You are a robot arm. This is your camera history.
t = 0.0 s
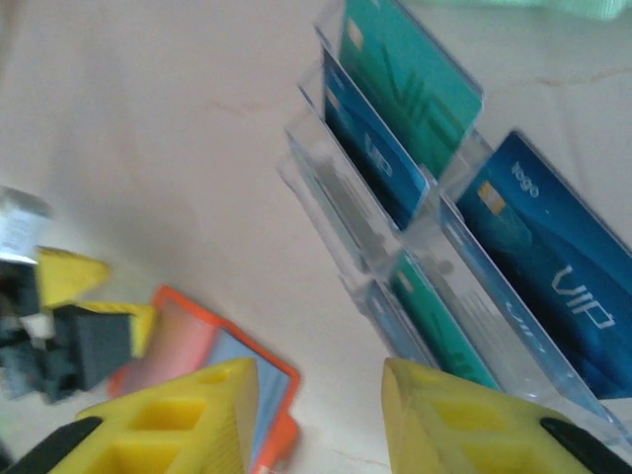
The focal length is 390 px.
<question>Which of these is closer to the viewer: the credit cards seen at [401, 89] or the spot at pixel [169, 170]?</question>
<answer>Looks like the credit cards seen at [401, 89].</answer>
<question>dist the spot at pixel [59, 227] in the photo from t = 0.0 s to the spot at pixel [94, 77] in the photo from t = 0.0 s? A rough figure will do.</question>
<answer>About 17 cm.</answer>
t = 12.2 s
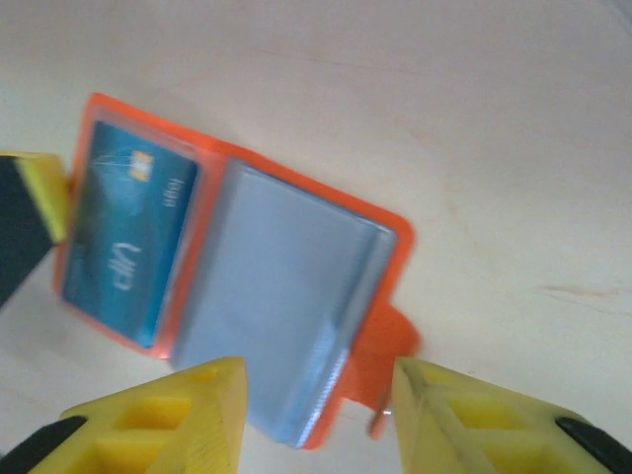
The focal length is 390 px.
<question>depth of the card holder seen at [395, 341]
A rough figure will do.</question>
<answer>About 14 cm.</answer>
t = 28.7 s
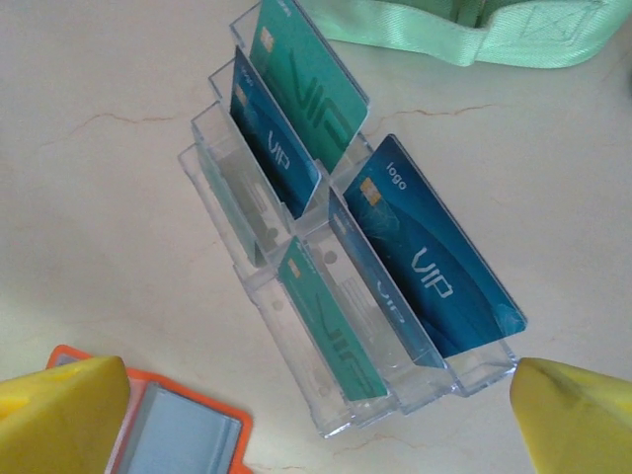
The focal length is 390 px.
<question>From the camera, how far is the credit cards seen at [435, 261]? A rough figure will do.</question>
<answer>The credit cards seen at [435, 261] sits about 15 cm away.</answer>
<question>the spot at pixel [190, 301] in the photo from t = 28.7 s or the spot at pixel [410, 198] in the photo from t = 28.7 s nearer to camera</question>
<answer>The spot at pixel [410, 198] in the photo from t = 28.7 s is closest.</answer>
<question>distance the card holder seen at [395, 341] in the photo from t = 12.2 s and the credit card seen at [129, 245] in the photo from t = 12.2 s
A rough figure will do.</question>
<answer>11 cm</answer>
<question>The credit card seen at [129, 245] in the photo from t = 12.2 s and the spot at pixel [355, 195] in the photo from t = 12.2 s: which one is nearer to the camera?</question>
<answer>Going with the spot at pixel [355, 195] in the photo from t = 12.2 s.</answer>
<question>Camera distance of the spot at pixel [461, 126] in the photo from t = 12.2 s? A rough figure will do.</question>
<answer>Estimated at 12 cm.</answer>
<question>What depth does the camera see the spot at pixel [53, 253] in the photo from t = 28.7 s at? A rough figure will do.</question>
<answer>I'd estimate 30 cm.</answer>
